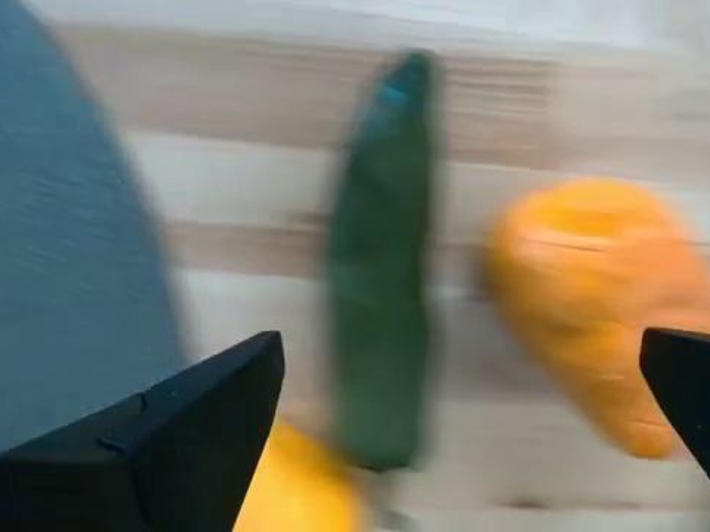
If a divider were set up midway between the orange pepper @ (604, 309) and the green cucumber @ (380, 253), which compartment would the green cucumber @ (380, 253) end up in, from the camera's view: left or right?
left
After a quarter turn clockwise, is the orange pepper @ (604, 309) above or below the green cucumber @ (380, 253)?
below
